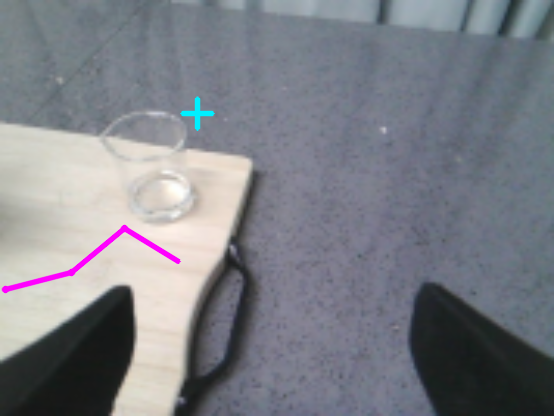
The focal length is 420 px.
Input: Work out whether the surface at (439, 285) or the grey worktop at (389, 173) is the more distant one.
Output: grey worktop at (389, 173)
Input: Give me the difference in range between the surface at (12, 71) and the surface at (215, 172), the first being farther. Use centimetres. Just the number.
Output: 12.1
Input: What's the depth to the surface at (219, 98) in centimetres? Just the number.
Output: 43.4
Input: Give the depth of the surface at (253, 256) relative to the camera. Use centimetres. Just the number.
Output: 29.5
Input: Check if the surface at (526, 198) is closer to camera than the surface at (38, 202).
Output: No.
